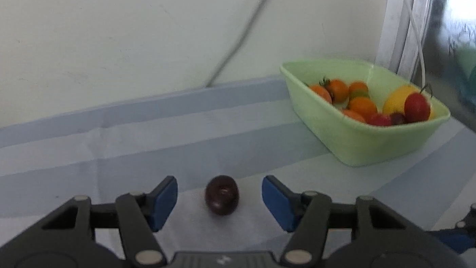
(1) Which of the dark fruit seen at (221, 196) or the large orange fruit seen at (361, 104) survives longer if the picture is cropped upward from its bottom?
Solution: the large orange fruit
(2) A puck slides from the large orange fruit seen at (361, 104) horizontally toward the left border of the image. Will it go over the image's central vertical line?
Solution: yes
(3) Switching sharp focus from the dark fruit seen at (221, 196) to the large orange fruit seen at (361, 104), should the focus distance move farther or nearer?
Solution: farther
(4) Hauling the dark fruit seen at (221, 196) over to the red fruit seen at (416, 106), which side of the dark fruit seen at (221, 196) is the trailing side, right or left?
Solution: left
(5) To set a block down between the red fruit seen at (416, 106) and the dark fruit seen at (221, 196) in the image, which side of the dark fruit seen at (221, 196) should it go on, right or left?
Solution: right
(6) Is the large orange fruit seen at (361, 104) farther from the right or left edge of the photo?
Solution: left
